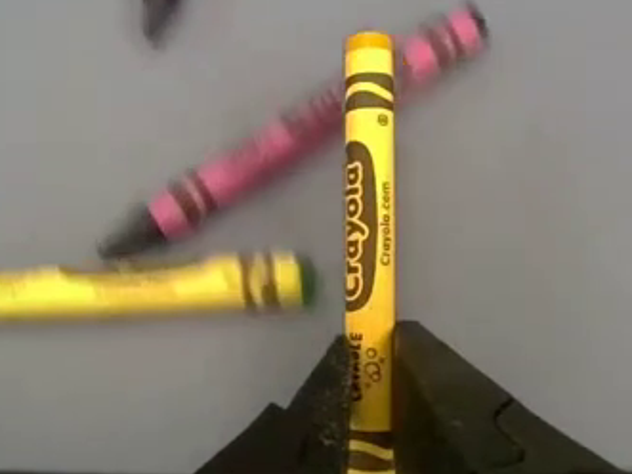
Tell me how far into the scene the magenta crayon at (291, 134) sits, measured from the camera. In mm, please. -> ~124 millimetres
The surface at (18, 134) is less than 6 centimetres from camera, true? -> no
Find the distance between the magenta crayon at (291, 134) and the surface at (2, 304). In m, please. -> ~0.064 metres
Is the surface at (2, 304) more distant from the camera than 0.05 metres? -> yes
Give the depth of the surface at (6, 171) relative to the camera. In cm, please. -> ~12.7 centimetres
